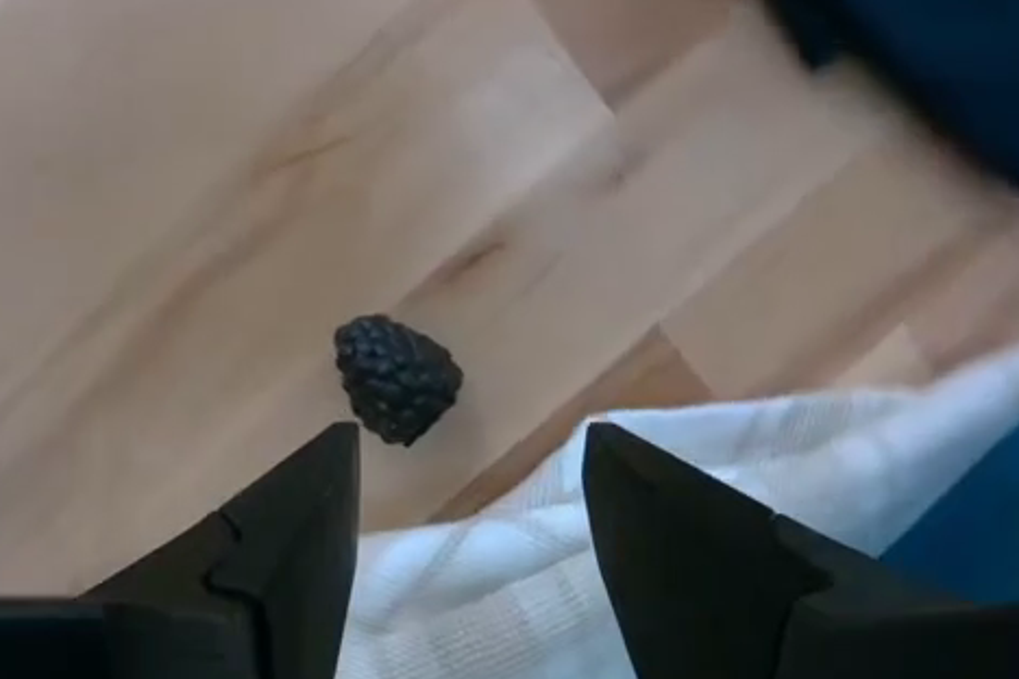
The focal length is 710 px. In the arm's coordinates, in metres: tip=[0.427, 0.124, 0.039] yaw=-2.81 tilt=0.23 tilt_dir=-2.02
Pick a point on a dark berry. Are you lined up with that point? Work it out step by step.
Dark berry: pixel (403, 377)
Going straight down, the gripper lands at: (444, 401)
Gap right in the image ≈ -0.008 m
Gap up in the image ≈ 0.005 m
Image right, in the arm's axes = (cos(yaw), sin(yaw)) = (cos(-2.81), sin(-2.81)) = (-0.946, -0.326)
Image up, in the arm's axes = (-sin(yaw), cos(yaw)) = (0.326, -0.946)
Move = gap right × image right + gap up × image up = -0.008 × (-0.946, -0.326) + 0.005 × (0.326, -0.946) = (0.009, -0.002) m
Goal = tip + move = (0.427, 0.124) + (0.009, -0.002) = (0.436, 0.122) m
Distance to move = √(0.009² + (-0.002)²) = 0.009 m
Lined up (within 0.02 m)? 0.009 < 0.02, so yes
